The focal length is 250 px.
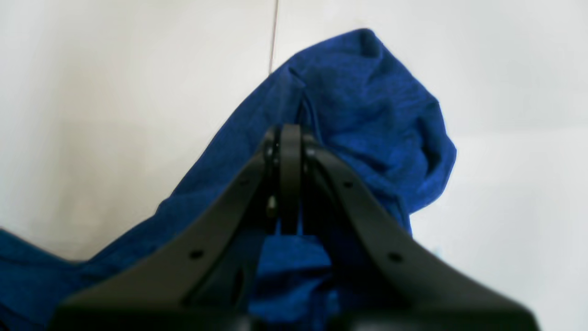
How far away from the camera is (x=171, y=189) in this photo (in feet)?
0.552

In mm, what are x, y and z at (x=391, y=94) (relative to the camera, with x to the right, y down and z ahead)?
(58, -42, 151)

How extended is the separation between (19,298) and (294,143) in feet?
0.738

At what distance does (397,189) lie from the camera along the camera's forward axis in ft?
0.485

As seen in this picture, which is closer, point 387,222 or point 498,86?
point 387,222

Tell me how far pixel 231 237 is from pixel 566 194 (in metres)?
0.224

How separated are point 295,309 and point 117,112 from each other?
170mm

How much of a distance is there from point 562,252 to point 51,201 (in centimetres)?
35.8

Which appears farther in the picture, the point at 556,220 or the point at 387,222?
the point at 556,220

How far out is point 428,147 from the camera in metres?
0.158

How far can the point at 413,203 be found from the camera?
0.157 meters

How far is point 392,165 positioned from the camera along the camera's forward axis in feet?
0.493

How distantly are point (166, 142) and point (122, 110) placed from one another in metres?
0.034

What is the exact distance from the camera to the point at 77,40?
0.506 ft

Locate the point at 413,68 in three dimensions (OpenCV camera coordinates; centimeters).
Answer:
(7.3, -5.9, 15.4)

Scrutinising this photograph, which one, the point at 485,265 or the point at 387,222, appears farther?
the point at 485,265

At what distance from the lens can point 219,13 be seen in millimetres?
150

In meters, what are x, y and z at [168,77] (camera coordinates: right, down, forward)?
(-0.079, -0.056, 0.157)

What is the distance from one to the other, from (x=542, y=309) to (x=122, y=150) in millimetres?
317

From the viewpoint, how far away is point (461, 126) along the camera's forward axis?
16.0 cm

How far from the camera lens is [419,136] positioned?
157 millimetres
